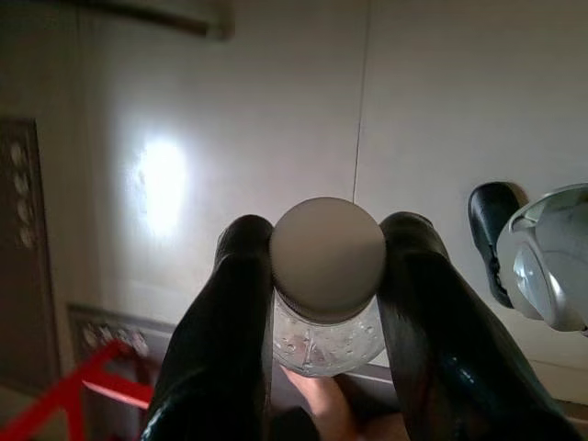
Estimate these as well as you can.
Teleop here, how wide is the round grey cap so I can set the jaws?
0.025 meters
